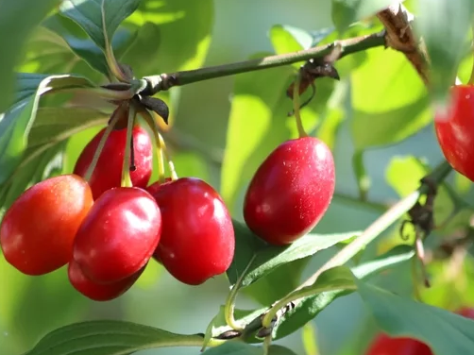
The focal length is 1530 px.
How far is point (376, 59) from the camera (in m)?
0.263
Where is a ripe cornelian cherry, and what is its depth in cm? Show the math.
Pixel: (290, 191)
Endpoints: (262, 238), (320, 141)
Apparent span = sqrt((320 - 262)^2 + (238 - 141)^2) = 113 px
Real span: about 1.7 cm
Distance = focal length * real span / apparent span = 1530 * 1.7 / 113 = 23.0 cm
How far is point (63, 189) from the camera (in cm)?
21.6
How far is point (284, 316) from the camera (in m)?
0.219
